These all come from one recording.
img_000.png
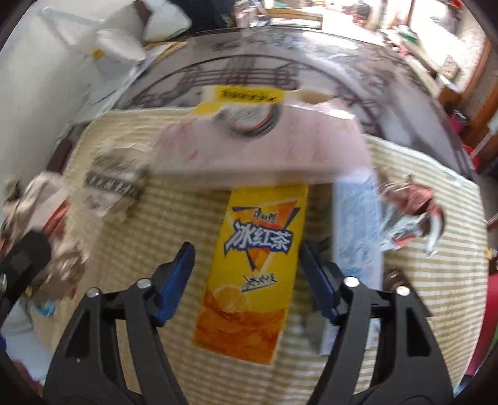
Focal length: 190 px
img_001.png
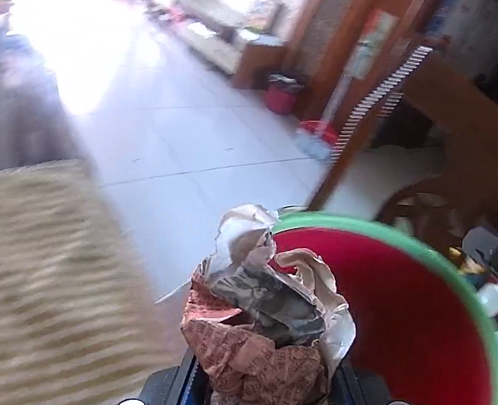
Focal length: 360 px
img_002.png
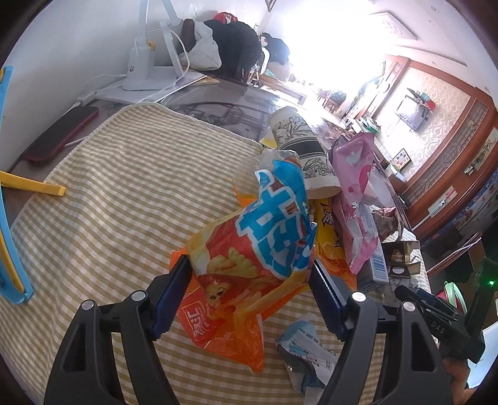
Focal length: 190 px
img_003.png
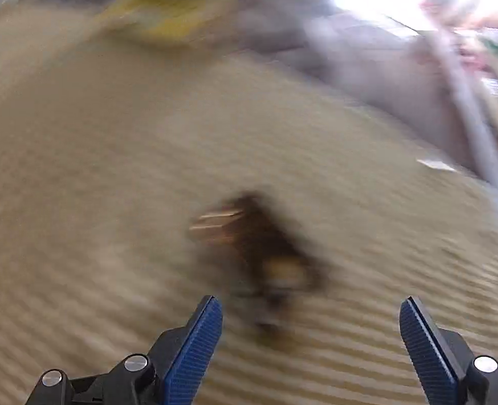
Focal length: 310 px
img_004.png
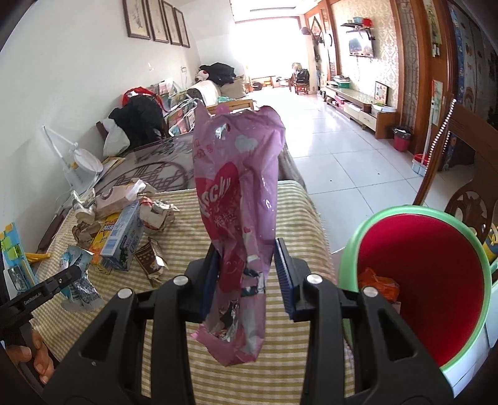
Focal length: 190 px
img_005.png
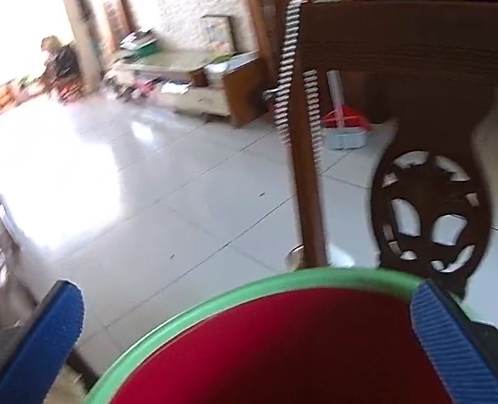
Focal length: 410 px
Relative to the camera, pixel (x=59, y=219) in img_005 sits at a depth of 216.2 centimetres.
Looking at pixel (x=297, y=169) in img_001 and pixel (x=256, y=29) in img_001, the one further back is pixel (x=256, y=29) in img_001.
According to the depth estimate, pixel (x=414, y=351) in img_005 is 24.8 centimetres from the camera.
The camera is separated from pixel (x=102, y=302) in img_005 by 150.4 centimetres.
